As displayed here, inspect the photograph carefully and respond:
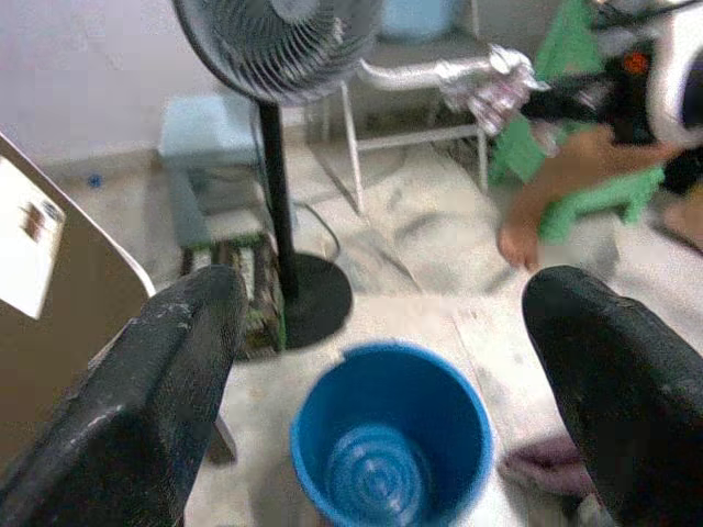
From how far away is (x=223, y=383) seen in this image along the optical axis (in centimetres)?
9.1

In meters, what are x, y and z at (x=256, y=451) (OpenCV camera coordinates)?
(-0.182, 0.339, 0.812)

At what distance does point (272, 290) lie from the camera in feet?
2.917

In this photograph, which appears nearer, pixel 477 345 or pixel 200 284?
pixel 200 284

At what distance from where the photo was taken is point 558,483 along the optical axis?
66.9 cm

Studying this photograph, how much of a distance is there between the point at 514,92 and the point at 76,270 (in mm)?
316

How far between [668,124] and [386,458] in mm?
709

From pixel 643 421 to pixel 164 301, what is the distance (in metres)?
0.077

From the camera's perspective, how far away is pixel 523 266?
44.46 inches

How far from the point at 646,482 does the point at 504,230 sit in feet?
3.936

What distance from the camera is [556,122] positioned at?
1.009 ft

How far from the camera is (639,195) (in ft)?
3.865

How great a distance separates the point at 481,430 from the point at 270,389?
0.444 meters

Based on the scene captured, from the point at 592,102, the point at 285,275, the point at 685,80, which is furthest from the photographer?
the point at 285,275

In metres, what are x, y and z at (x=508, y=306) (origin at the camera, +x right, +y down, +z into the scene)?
(0.360, 0.094, 1.047)

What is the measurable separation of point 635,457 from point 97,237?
347 mm

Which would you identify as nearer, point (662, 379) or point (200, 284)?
point (662, 379)

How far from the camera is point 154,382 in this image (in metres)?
0.060

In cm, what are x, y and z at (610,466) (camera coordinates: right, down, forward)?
(4.1, 3.2, 7.2)

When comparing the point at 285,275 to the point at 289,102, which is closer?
the point at 289,102

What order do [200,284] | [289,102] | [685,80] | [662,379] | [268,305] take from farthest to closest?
[268,305] > [289,102] > [685,80] > [200,284] > [662,379]

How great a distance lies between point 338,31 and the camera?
561 millimetres

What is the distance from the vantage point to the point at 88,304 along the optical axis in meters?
0.280
